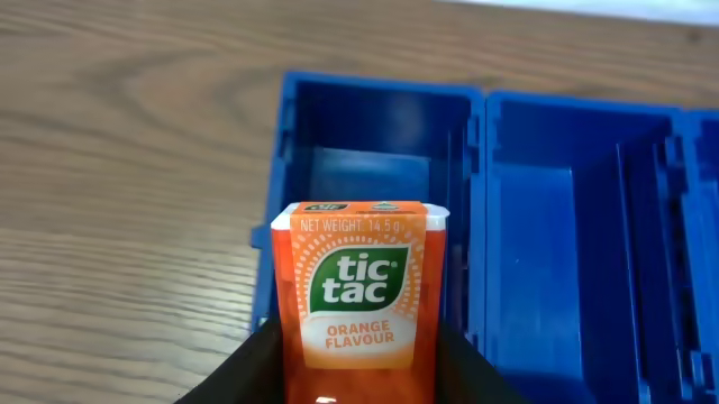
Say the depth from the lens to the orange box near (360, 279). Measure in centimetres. 7.7
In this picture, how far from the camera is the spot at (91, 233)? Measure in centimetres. 23.3
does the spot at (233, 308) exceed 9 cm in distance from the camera yes
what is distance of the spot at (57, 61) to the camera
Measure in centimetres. 26.0
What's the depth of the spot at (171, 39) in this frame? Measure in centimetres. 26.9
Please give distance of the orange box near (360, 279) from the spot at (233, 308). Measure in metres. 0.175
